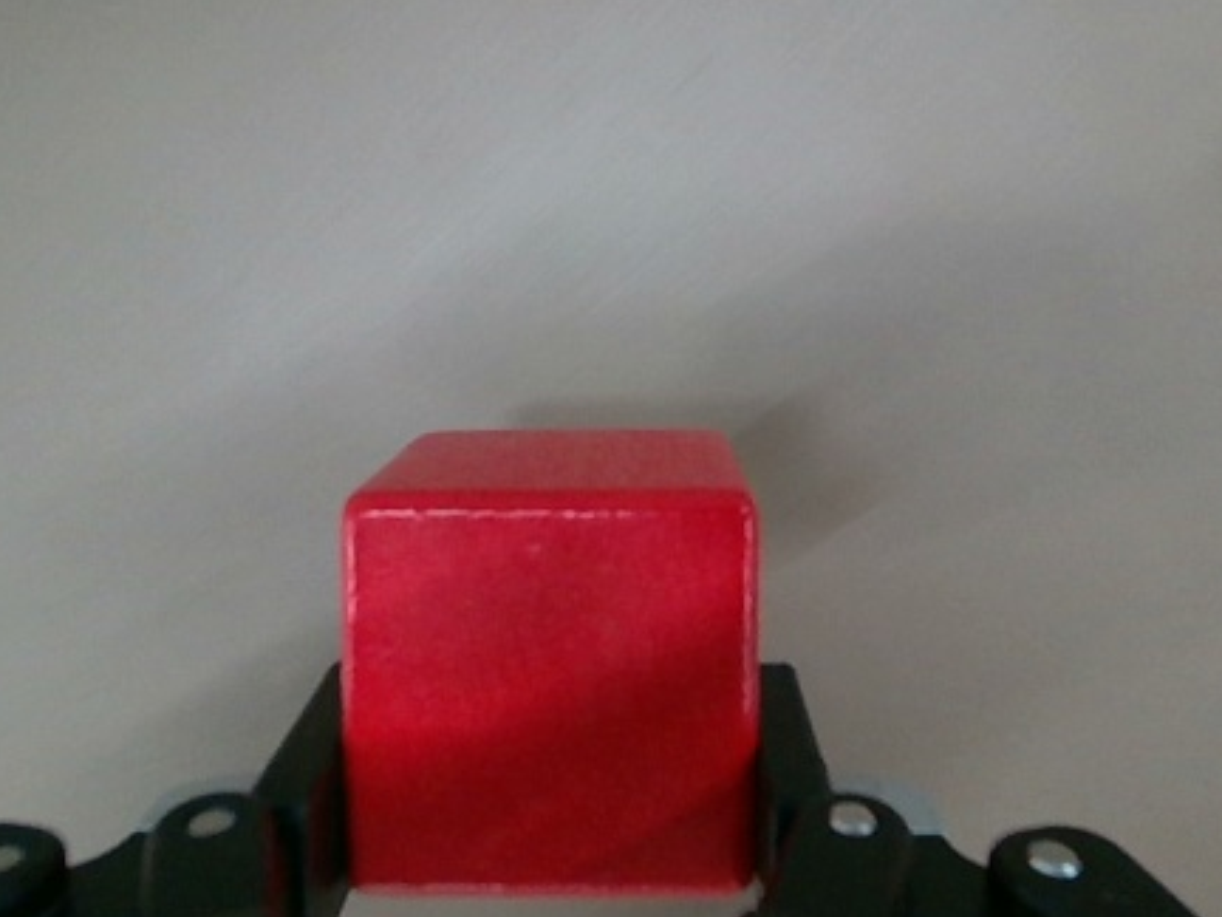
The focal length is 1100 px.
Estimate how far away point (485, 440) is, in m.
0.171
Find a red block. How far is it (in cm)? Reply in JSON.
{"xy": [553, 584], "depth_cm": 13.0}
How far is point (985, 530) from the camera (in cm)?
23.1
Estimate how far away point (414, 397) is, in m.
0.226
